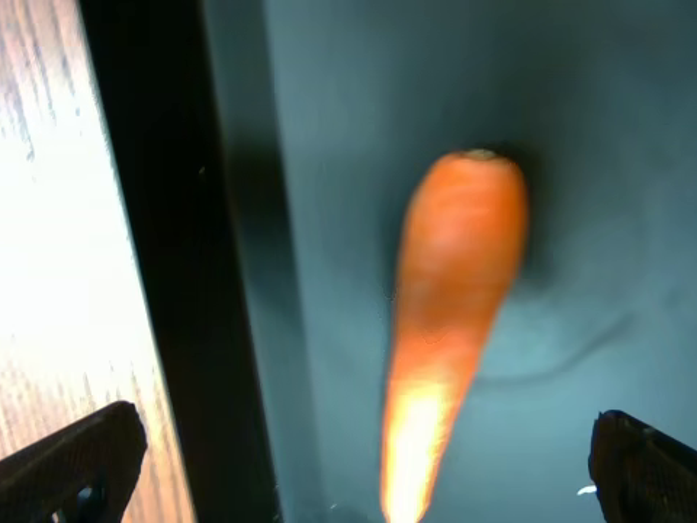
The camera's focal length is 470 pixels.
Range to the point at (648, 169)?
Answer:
128 millimeters.
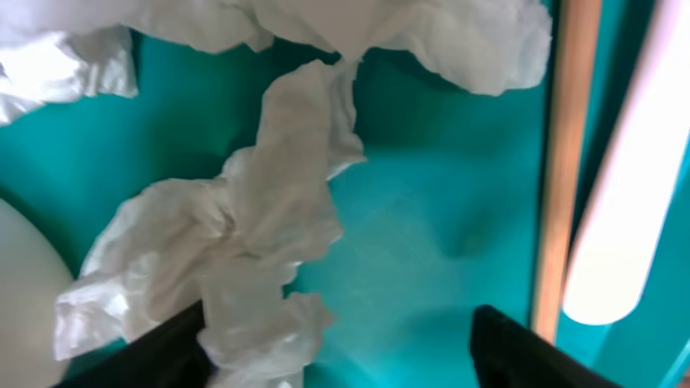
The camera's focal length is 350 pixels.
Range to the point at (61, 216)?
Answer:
109 millimeters.
